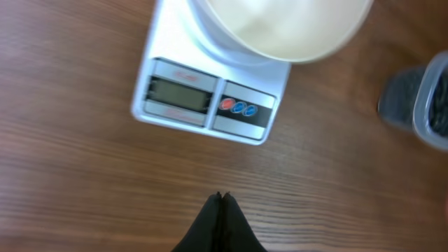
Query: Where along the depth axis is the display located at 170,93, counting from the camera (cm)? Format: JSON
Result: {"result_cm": 22.4}
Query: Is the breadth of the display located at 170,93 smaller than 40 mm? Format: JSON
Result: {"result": true}
